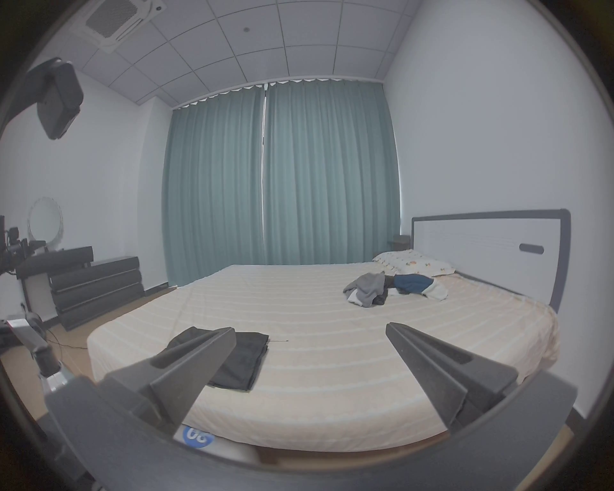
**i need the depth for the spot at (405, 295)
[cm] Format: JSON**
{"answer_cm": 78}

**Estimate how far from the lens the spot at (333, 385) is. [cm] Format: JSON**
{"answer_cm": 32}

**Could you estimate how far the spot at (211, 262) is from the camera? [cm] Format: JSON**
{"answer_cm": 203}

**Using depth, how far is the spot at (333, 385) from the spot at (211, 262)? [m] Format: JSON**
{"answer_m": 2.17}

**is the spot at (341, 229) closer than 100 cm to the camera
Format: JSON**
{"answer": false}

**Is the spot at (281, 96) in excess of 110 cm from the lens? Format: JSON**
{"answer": true}

